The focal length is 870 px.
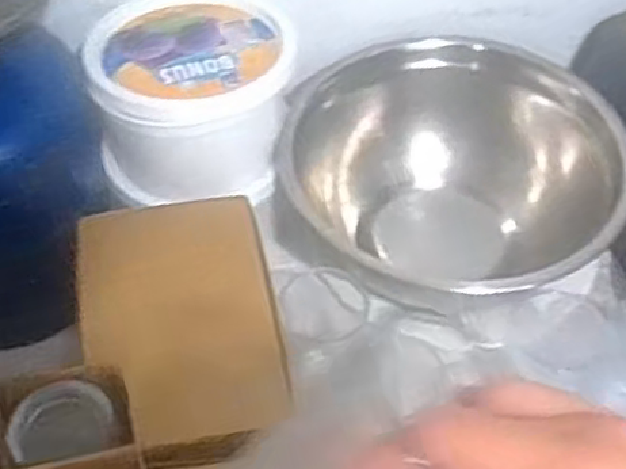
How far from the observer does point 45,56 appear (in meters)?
0.648

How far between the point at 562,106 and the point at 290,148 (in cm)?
23.1

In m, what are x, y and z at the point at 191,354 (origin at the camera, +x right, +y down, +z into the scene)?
(-0.090, 0.086, 0.647)

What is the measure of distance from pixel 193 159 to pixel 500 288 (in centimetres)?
27.6

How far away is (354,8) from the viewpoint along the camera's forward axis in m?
0.790

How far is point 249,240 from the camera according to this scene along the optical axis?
67.7 cm

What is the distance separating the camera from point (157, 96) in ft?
2.146

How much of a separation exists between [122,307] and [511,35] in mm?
478

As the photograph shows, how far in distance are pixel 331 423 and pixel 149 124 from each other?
0.845 feet

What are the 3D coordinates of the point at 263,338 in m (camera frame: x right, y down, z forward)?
(-0.039, 0.075, 0.661)

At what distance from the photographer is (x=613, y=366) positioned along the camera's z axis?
73.8 cm

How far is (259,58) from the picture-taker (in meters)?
0.695

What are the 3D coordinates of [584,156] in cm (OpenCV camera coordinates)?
(22.1, -6.7, 74.9)

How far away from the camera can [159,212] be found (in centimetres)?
66.2

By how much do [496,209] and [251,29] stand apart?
293 mm

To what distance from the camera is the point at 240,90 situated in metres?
0.671

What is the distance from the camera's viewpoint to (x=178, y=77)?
2.229ft

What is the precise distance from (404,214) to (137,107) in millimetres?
319
